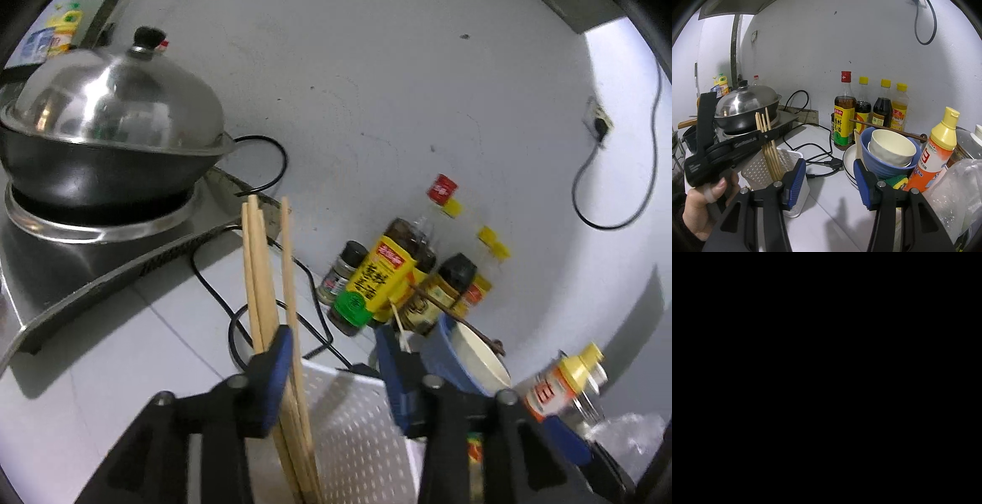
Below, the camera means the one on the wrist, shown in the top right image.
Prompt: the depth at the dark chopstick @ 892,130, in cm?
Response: 30.4 centimetres

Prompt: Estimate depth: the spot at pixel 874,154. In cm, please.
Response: 24.0 centimetres

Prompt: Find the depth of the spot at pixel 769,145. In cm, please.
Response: 22.7 centimetres

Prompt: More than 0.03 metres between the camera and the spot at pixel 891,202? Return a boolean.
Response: True

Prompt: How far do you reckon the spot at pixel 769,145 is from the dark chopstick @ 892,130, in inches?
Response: 12.4 inches

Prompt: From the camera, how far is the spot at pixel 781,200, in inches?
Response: 2.6 inches

